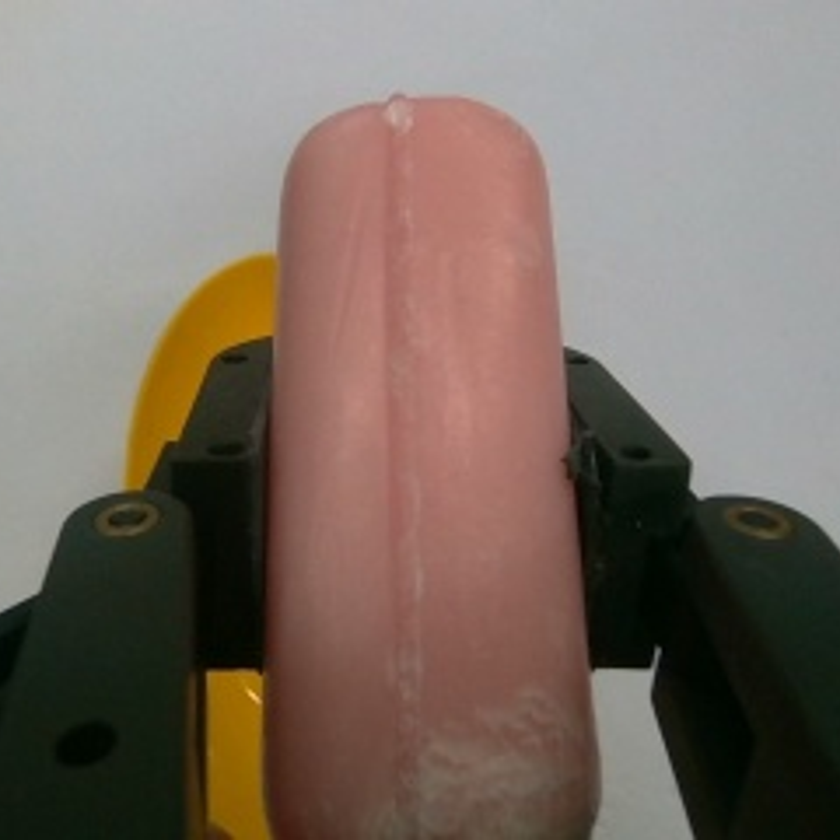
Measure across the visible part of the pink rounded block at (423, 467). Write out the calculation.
Actual size ≈ 3.2 cm
Edge pixels: (270, 470), (560, 466)
Size in pixels = √((560 − 270)² + (470 − 466)²) = 290 px
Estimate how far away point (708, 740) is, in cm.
7.1
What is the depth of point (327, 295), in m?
0.09
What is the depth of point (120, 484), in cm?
20.9
